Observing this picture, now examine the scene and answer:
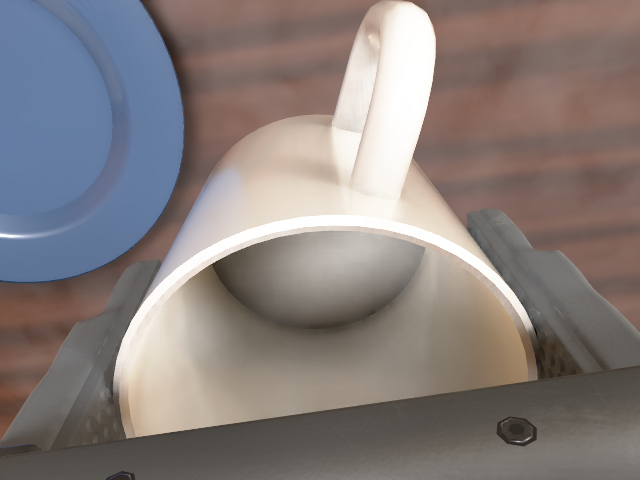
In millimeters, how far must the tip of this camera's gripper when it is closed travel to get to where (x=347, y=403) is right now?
48

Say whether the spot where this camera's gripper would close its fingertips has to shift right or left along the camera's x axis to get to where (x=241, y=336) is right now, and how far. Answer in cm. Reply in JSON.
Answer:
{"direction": "left", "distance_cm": 2.7}

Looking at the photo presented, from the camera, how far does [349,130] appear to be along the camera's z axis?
161mm

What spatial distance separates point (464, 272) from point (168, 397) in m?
0.086

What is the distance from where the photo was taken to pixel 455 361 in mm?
157

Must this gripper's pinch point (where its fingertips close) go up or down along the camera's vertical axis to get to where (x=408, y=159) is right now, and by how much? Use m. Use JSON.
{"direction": "up", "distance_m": 0.023}

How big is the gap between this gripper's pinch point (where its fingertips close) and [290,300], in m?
0.048

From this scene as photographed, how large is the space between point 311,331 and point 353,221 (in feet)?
0.399

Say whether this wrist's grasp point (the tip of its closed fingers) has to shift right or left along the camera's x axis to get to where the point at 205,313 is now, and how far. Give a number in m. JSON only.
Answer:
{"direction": "left", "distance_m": 0.037}

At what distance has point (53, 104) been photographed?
1.041 feet

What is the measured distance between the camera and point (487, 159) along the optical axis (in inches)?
13.67

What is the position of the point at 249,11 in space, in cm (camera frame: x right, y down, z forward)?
(-3.9, -12.7, 30.5)

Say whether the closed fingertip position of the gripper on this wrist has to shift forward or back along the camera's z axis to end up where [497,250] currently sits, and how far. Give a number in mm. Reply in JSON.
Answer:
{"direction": "back", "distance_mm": 29}

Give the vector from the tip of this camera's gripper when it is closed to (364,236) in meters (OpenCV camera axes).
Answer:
(0.017, -0.009, 0.034)

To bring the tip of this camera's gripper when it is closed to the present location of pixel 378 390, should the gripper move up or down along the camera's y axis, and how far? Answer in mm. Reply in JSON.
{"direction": "down", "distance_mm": 41}

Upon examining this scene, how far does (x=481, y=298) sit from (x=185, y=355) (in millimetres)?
83

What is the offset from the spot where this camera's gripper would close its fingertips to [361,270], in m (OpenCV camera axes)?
(0.016, 0.004, 0.040)

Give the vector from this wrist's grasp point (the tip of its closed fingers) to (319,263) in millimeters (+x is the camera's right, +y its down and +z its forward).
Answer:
(1, 1, 38)

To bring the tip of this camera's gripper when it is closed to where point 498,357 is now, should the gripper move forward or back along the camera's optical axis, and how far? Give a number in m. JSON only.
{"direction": "back", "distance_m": 0.031}

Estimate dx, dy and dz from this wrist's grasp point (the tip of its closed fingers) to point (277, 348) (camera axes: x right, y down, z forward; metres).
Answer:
(-0.014, 0.032, 0.035)
